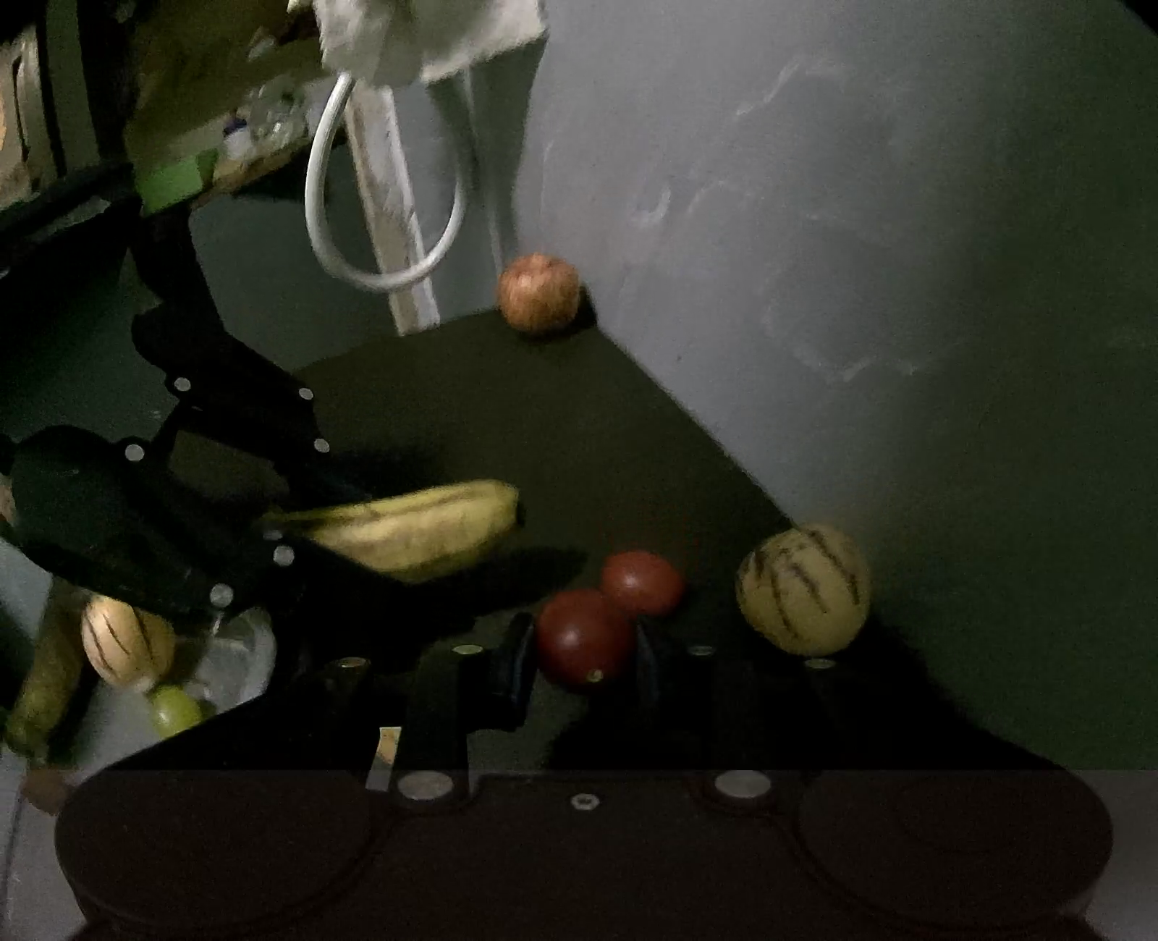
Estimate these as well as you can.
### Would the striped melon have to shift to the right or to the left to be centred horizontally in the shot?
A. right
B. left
B.

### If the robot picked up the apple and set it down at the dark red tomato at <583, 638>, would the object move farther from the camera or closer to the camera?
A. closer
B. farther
A.

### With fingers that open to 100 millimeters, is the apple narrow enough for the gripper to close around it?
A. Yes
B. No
A.

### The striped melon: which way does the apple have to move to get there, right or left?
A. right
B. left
A.

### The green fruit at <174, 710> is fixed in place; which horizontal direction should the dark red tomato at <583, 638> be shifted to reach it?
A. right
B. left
B.

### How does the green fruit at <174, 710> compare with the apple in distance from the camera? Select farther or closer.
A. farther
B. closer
B.

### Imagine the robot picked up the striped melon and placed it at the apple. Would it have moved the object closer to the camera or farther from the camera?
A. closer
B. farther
B.

